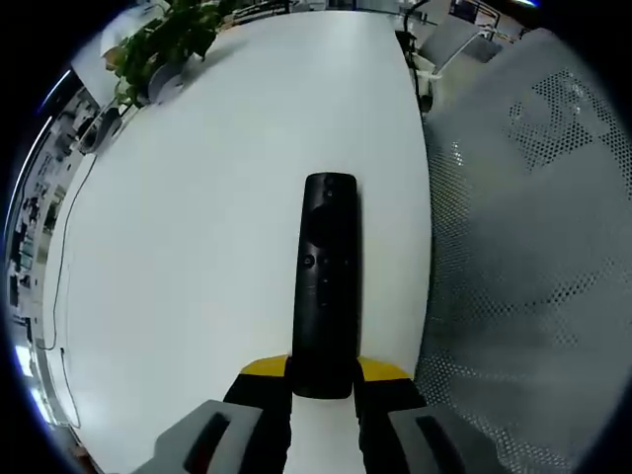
Tell me if the black remote control would slide into a 0.08 m opening without touching the sides. yes
From the camera, how far is the black remote control? Use meters. Round it. 0.10 m
